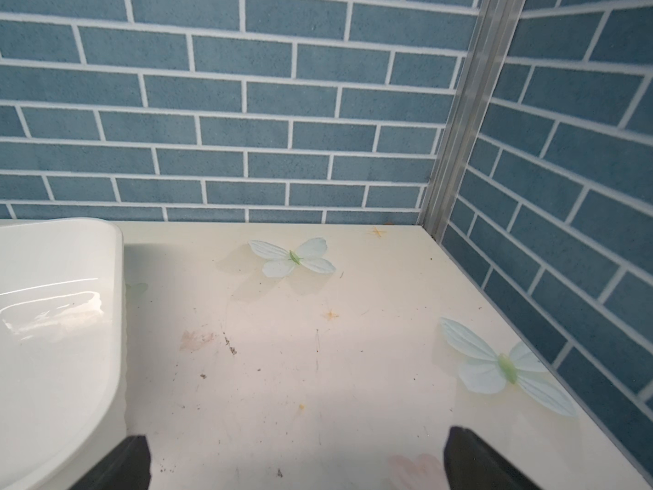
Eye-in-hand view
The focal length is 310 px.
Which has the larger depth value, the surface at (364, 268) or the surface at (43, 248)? The surface at (364, 268).
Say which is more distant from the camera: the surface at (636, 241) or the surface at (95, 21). Probably the surface at (95, 21).
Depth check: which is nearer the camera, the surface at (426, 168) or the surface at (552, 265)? That would be the surface at (552, 265).
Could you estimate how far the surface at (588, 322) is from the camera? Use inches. Estimated at 13 in.
